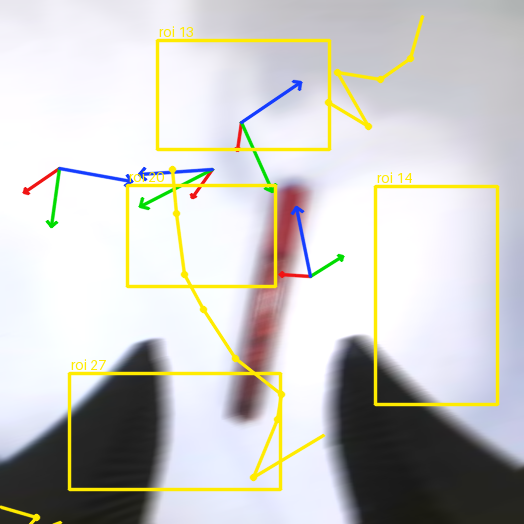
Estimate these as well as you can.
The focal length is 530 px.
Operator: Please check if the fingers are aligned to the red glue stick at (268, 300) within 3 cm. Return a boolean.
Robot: False
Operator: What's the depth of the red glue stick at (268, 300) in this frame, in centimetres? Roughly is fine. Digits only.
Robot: 26
